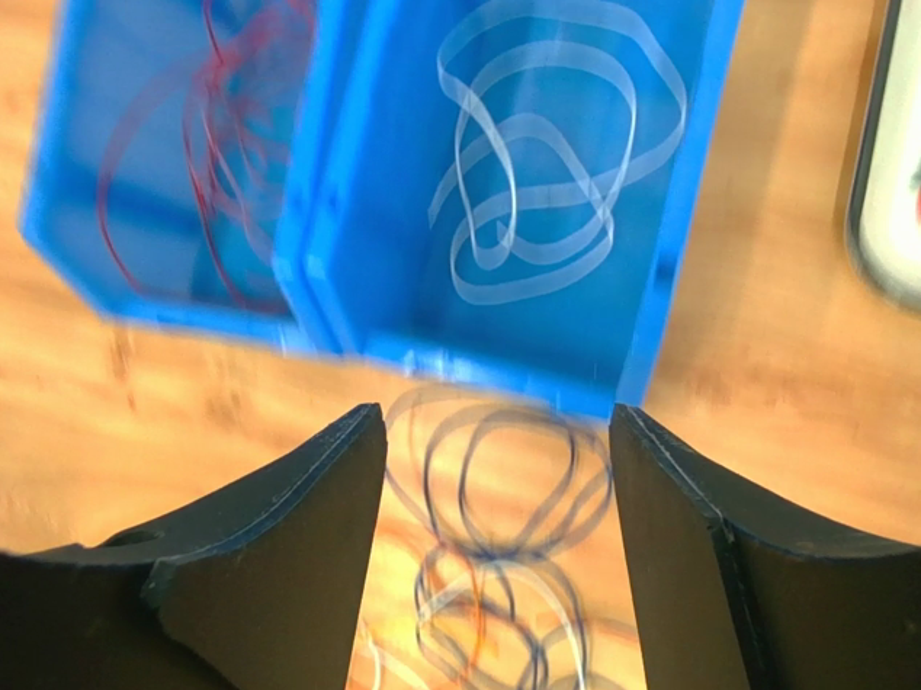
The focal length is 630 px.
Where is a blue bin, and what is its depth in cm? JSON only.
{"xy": [562, 345], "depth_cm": 35.0}
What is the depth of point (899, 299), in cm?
31.6
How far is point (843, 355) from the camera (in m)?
0.321
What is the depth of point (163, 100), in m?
0.360
